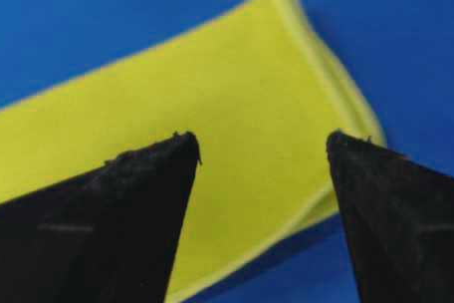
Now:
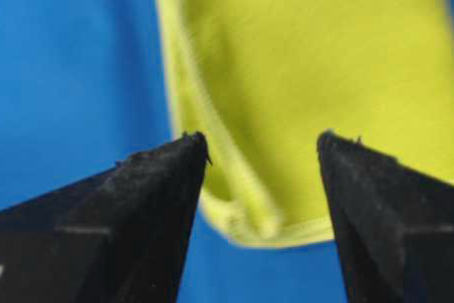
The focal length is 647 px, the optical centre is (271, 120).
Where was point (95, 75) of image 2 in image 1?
out of view
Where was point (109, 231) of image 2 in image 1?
on the gripper
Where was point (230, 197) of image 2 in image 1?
out of view
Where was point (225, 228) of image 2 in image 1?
out of view
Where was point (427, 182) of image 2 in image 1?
on the gripper
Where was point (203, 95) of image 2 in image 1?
out of view
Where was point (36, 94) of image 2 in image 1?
out of view
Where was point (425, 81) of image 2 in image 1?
hidden
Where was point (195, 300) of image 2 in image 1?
out of view
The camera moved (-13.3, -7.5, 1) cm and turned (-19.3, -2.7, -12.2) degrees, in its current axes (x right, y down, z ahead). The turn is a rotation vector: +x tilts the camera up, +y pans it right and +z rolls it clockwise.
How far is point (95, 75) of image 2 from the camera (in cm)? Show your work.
Match in image 1: out of view, so can't triangulate
Depth by eye ≈ 35.2 cm
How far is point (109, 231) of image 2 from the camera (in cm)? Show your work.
Match in image 1: it moves with the camera, so can't triangulate
Depth by eye ≈ 8.5 cm
